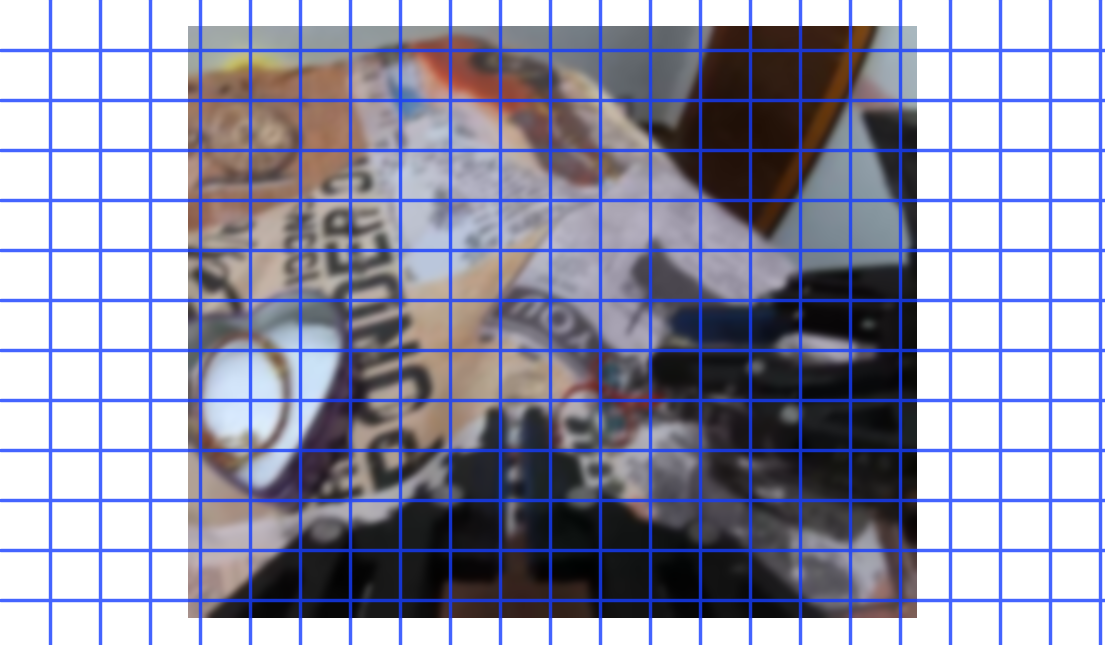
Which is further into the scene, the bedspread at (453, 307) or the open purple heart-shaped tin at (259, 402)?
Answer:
The bedspread
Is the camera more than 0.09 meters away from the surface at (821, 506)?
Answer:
Yes
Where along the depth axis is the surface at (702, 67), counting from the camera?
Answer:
About 1.67 meters
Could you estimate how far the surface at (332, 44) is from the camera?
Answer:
About 0.86 meters
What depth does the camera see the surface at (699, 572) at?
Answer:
About 0.06 meters
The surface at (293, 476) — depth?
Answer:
About 0.12 meters
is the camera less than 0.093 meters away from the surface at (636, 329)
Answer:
No
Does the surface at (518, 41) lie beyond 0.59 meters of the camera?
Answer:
Yes
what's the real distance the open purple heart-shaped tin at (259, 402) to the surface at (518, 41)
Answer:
About 1.58 meters
